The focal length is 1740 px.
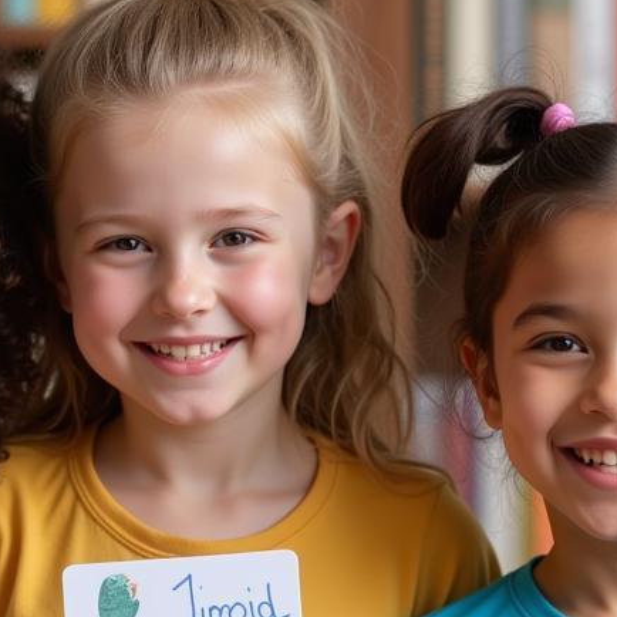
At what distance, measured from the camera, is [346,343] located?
1.47 m

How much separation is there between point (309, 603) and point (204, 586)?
0.48 feet

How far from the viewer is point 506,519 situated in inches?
95.1

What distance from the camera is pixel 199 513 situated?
1.33m

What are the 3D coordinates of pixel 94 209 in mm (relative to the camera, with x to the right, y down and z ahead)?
(-158, -73, 1279)

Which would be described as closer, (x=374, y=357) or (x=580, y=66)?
(x=374, y=357)

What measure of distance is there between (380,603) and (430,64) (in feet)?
4.00

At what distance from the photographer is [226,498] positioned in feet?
4.42

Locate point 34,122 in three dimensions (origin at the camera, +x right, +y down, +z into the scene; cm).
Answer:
(-22, -15, 138)

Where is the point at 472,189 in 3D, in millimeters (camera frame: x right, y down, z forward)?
(129, -94, 1392)

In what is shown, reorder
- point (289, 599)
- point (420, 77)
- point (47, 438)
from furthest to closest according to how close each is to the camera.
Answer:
1. point (420, 77)
2. point (47, 438)
3. point (289, 599)

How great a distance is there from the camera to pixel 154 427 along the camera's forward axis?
1.35 metres

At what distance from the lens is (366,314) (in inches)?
57.7

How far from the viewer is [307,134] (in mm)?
1361

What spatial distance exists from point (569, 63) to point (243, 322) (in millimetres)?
1260

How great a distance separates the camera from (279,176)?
1.32m

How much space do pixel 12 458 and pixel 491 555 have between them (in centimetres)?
38

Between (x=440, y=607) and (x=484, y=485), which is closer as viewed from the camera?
(x=440, y=607)

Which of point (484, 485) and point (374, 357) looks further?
point (484, 485)

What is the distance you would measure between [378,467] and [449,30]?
1.13m

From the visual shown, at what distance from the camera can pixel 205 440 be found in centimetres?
135

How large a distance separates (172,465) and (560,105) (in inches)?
15.9

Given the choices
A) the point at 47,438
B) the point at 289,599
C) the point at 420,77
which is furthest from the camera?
the point at 420,77
